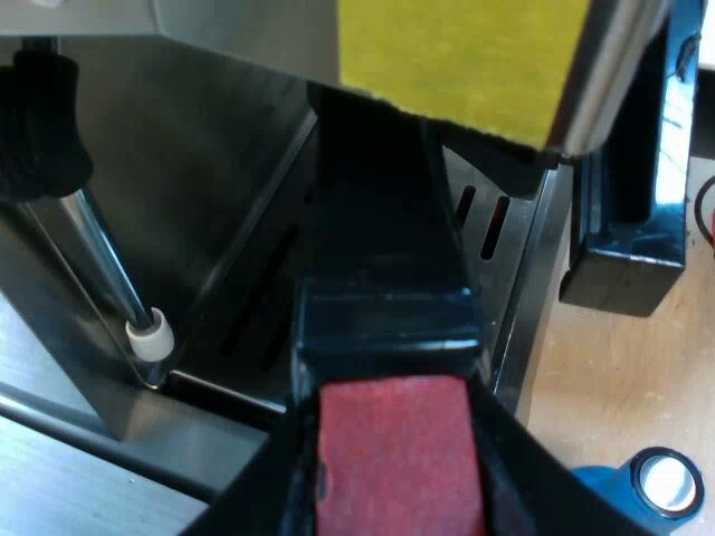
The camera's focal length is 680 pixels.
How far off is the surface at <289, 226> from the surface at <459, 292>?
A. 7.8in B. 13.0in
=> A
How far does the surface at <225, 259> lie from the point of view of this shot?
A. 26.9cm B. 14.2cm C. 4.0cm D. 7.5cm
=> A
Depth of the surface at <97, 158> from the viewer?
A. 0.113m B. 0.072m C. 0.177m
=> C
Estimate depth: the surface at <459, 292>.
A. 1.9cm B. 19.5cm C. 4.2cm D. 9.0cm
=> D
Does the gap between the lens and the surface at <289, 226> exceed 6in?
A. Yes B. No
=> A
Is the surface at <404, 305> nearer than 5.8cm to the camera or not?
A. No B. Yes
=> A
